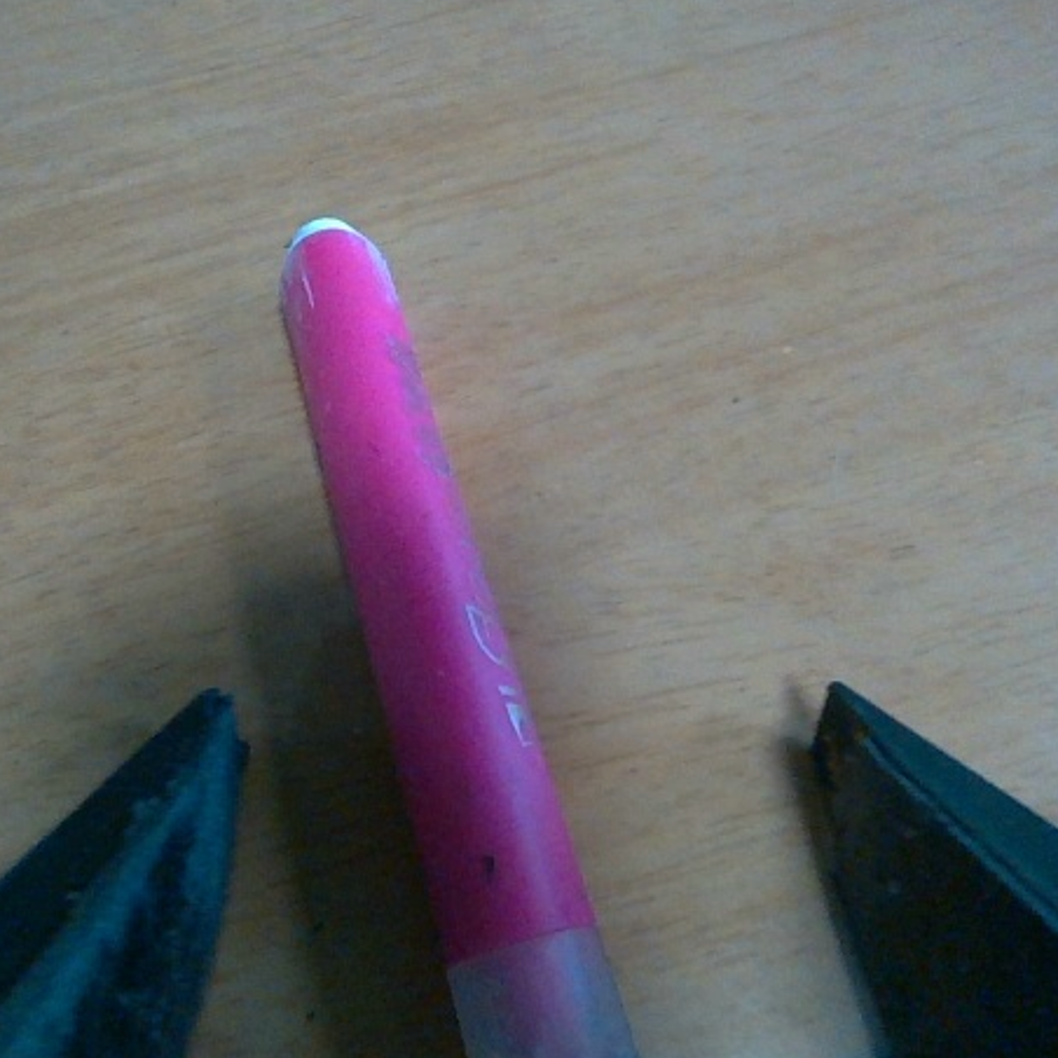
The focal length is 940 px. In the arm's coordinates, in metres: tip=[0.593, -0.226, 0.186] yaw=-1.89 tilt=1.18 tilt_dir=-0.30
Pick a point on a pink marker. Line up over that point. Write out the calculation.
Pink marker: at (546, 1028)
Spot straight below the gripper: (517, 718)
Gap right in the picture ≈ 0.001 m
Gap up in the picture ≈ -0.031 m
Picture right, in the arm's axes = (cos(yaw), sin(yaw)) = (cos(-1.89), sin(-1.89)) = (-0.314, -0.949)
Picture up, in the arm's axes = (-sin(yaw), cos(yaw)) = (0.949, -0.314)
Move = gap right × picture right + gap up × picture up = 0.001 × (-0.314, -0.949) + (-0.031) × (0.949, -0.314) = (-0.030, 0.009) m
Goal = tip + move = (0.593, -0.226) + (-0.030, 0.009) = (0.563, -0.217) m
Distance to move = √((-0.030)² + 0.009²) = 0.031 m
Lined up before the move (within 0.02 m)? 0.031 ≥ 0.02, so no
